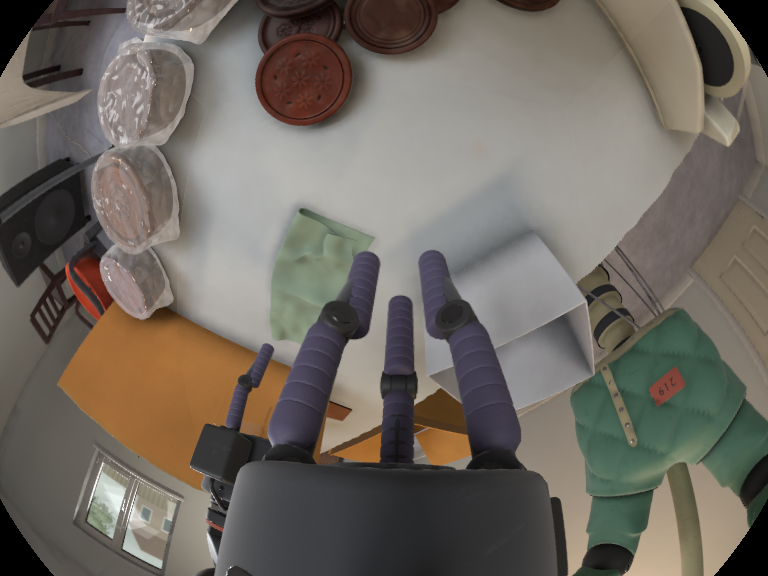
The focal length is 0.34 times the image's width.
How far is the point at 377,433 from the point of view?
61.1cm

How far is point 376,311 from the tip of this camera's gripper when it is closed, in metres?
0.191

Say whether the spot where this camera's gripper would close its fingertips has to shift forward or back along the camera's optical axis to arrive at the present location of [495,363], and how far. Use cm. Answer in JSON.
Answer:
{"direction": "back", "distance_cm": 6.1}

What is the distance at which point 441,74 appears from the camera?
0.514 ft

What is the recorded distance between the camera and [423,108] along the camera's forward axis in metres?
0.176

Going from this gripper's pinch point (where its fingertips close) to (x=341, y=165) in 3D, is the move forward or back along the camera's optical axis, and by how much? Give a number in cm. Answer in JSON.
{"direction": "forward", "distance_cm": 8.2}

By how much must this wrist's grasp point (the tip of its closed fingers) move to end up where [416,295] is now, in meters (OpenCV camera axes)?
(0.029, 0.007, 0.169)

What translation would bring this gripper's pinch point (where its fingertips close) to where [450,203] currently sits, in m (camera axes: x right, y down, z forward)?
(0.053, -0.078, 0.098)

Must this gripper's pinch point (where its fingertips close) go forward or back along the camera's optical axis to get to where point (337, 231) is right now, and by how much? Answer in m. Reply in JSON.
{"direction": "forward", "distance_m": 0.121}

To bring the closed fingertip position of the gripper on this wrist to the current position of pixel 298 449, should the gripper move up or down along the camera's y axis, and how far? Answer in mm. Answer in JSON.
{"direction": "down", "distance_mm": 37}

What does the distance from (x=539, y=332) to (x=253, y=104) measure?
402 mm

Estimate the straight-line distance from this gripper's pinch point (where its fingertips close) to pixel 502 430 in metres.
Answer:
0.087

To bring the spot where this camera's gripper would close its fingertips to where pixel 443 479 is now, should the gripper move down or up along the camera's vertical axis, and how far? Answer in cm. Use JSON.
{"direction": "down", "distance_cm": 2.7}

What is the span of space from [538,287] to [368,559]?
21.1 cm

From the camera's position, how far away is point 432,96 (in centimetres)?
16.9

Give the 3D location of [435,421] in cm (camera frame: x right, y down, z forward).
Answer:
(13.1, 33.9, 60.5)

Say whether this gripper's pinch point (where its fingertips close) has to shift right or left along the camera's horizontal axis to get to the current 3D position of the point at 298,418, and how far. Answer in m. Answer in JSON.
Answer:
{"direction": "left", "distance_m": 0.029}

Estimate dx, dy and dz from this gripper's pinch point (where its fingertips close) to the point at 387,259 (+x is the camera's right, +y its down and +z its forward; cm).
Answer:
(-0.4, -3.0, 14.1)

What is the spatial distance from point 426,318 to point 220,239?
0.274 metres

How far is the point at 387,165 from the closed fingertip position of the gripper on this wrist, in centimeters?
13.3
